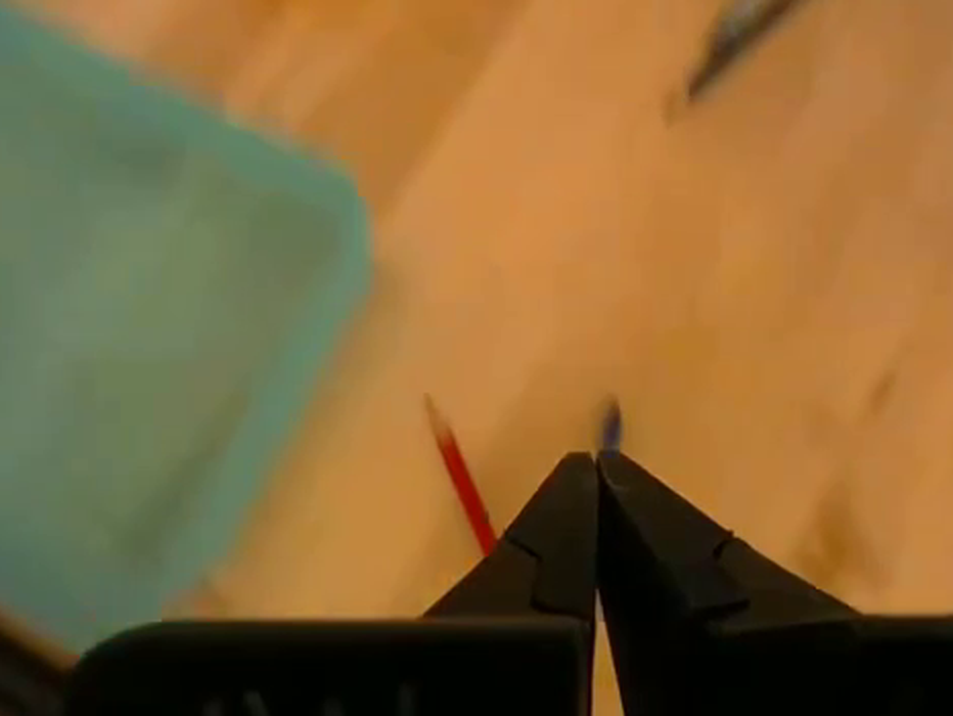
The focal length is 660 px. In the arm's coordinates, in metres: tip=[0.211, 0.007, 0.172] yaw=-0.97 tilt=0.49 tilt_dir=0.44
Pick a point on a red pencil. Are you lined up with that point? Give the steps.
Red pencil: pixel (463, 471)
Going straight down, the gripper lands at: (516, 475)
Gap right in the image ≈ -0.023 m
Gap up in the image ≈ 0.001 m
Image right, in the arm's axes = (cos(yaw), sin(yaw)) = (cos(-0.97), sin(-0.97)) = (0.565, -0.825)
Image up, in the arm's axes = (-sin(yaw), cos(yaw)) = (0.825, 0.565)
Move = gap right · image right + gap up · image up = -0.023 · (0.565, -0.825) + 0.001 · (0.825, 0.565) = (-0.012, 0.020) m
Goal = tip + move = (0.211, 0.007) + (-0.012, 0.020) = (0.199, 0.027) m
Length of the move = √((-0.012)² + 0.020²) = 0.023 m
Lined up (within 0.02 m)? 0.023 ≥ 0.02, so no
